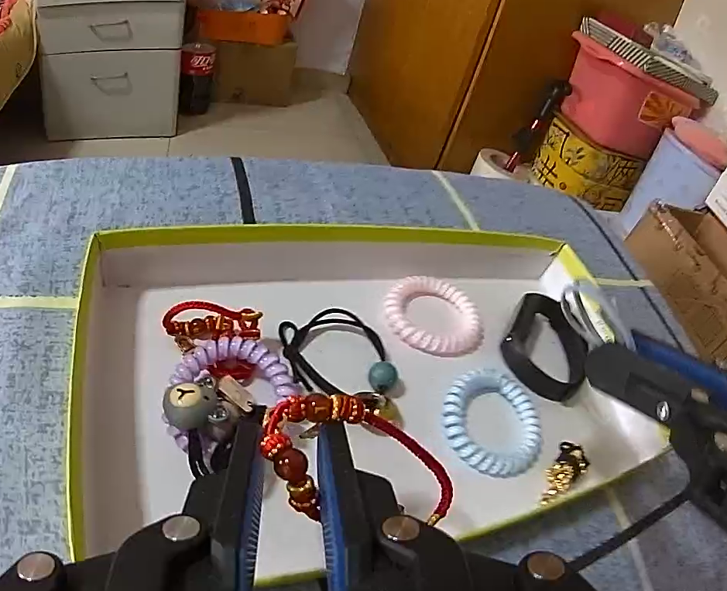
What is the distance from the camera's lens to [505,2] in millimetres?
826

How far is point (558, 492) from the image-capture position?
0.196m

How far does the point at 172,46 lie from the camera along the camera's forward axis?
1017mm

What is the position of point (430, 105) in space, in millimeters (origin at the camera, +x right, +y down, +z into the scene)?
(177, -469, 1117)

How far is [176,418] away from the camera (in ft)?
0.502

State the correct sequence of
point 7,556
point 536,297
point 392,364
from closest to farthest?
point 7,556 → point 392,364 → point 536,297

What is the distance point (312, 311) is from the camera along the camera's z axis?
0.754 feet

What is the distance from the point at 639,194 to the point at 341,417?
1.058 meters

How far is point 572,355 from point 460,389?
0.283ft

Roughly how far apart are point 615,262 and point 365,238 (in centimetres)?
24.7

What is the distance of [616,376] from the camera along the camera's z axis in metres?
0.151

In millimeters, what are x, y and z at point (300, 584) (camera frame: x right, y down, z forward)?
(-18, 100, 142)

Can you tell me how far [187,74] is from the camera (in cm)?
121.0

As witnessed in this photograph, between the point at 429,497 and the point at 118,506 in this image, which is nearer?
the point at 118,506

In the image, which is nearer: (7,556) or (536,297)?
(7,556)

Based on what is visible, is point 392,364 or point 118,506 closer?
point 118,506

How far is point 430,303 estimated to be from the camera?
0.846ft

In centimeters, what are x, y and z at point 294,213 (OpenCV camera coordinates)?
(-4.0, -4.9, 27.9)

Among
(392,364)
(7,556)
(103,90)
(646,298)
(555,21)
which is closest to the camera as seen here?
(7,556)

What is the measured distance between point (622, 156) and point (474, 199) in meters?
0.823

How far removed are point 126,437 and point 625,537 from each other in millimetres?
236

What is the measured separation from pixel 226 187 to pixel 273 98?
4.421ft

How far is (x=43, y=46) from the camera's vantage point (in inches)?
33.96
